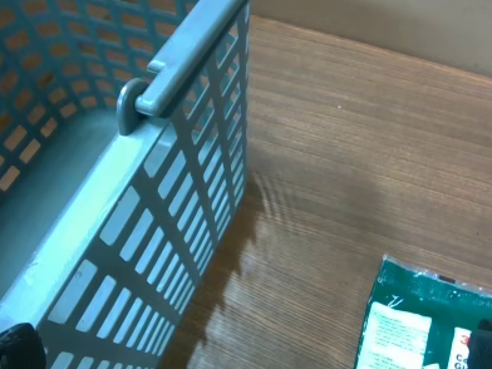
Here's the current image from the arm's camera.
Were the photo reflected across its vertical midline, where would the basket near (x=50, y=99) end up, left or right?
right

With pixel columns counted from the left edge, is the basket near (x=50, y=99)'s column minus the centre column positive or negative?
negative

